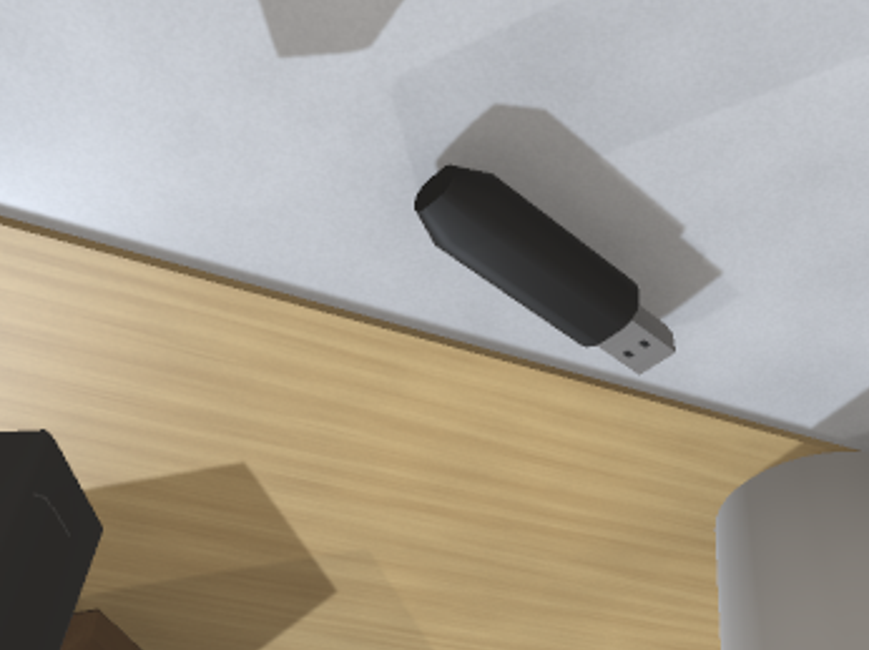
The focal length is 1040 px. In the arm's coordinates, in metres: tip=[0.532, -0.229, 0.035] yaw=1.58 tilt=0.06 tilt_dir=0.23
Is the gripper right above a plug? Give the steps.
Plug: pixel (541, 264)
Where the gripper would land: (494, 282)
Offset right in the picture ≈ 0.008 m
Offset up in the picture ≈ 0.004 m
Picture right, in the arm's axes = (cos(yaw), sin(yaw)) = (cos(1.58), sin(1.58)) = (-0.009, 1.000)
Picture up, in the arm's axes = (-sin(yaw), cos(yaw)) = (-1.000, -0.009)
Move = offset right × picture right + offset up × picture up = 0.008 × (-0.009, 1.000) + 0.004 × (-1.000, -0.009) = (-0.004, 0.008) m
Target = tip + move = (0.532, -0.229) + (-0.004, 0.008) = (0.528, -0.221) m
Distance to move = √((-0.004)² + 0.008²) = 0.009 m
Lined up (within 0.02 m)? 0.009 < 0.02, so yes
